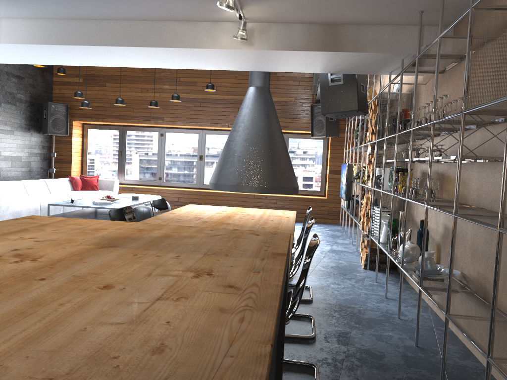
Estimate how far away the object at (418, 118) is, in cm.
377.2
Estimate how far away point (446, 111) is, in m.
3.390
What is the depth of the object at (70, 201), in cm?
698.2
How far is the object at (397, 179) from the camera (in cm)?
456.4
